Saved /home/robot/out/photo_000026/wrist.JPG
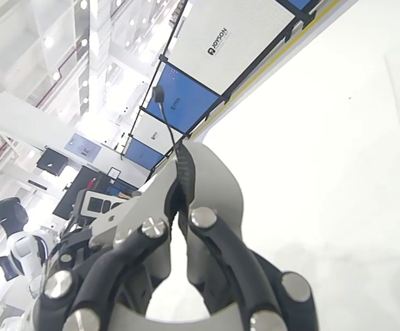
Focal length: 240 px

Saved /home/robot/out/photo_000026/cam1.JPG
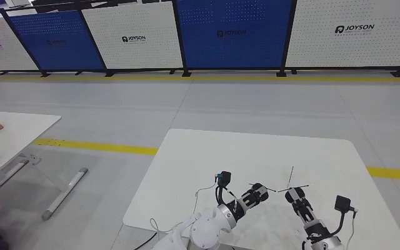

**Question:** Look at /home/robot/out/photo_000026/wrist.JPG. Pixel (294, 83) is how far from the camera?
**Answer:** 43 cm

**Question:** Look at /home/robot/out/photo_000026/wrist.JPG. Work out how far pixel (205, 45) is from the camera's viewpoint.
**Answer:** 221 cm

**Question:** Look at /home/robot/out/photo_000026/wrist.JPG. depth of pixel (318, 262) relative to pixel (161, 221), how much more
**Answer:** 14 cm

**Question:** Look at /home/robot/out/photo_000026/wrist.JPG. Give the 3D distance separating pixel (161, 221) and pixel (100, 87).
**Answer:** 630 cm

